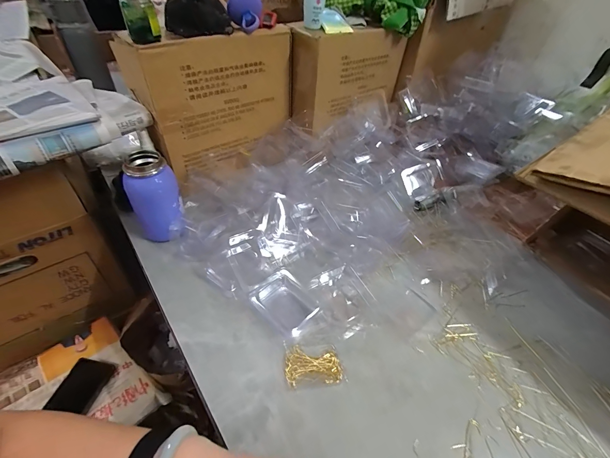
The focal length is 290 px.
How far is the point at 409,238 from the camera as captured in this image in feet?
1.766

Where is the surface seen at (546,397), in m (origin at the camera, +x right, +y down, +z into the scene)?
(0.302, 0.210, 0.369)

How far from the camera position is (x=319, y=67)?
561mm

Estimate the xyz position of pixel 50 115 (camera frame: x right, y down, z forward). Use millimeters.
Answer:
(-369, -165, 428)

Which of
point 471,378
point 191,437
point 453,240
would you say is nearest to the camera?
point 191,437

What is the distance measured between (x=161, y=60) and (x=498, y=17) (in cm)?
81.8

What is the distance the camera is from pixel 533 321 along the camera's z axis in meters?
0.450

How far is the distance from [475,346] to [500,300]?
0.368 ft

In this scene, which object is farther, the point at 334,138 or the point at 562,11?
the point at 562,11

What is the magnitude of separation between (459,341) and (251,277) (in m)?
0.324

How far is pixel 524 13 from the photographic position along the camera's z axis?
77.4 centimetres

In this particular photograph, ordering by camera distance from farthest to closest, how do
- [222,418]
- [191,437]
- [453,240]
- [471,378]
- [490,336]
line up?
1. [453,240]
2. [490,336]
3. [471,378]
4. [222,418]
5. [191,437]

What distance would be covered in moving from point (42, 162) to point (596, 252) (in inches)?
36.47

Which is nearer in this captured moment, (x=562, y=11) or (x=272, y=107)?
(x=272, y=107)

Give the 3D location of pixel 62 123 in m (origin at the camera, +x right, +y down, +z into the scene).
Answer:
(-0.351, -0.153, 0.428)

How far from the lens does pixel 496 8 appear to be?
71.5 cm

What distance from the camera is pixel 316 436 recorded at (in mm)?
319

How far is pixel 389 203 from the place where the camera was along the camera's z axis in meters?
0.590

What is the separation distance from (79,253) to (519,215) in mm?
913

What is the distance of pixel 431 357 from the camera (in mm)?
392

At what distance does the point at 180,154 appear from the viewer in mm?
554

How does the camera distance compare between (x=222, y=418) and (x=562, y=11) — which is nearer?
(x=222, y=418)

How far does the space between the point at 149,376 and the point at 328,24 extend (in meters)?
0.791
